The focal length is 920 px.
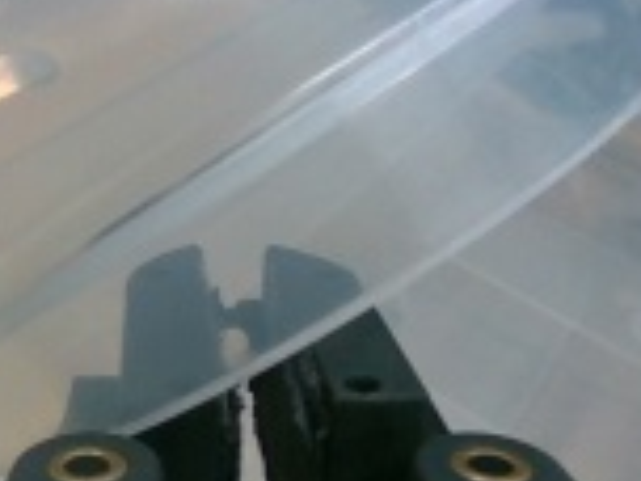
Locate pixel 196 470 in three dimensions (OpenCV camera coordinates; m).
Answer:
(-0.012, 0.022, 0.086)

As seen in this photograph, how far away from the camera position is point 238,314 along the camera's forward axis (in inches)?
3.86

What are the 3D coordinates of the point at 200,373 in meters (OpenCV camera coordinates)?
(-0.012, 0.013, 0.091)

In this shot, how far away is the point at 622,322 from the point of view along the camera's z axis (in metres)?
0.445

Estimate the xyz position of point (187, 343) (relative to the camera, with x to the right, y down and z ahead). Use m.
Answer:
(-0.014, 0.011, 0.096)

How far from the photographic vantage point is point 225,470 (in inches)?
3.46

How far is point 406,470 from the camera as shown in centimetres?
8.5

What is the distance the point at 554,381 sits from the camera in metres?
0.406

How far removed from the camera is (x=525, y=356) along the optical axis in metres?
0.413

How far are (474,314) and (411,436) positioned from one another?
13.59 inches

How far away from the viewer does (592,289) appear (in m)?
0.458

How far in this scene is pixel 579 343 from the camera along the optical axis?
42.8 centimetres

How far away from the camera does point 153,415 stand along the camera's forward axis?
0.088 m
